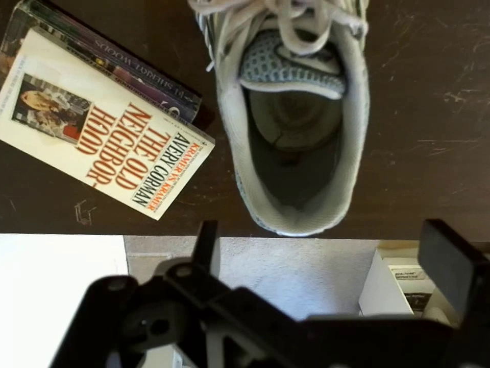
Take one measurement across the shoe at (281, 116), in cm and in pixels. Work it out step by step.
Actual span ≈ 7.1 cm
Endpoints: (222, 118), (368, 114)
Span in pixels = sqrt((368 - 222)^2 + (118 - 114)^2) = 146 px
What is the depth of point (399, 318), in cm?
9.7
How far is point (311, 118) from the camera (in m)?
0.22
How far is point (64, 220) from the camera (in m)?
0.46
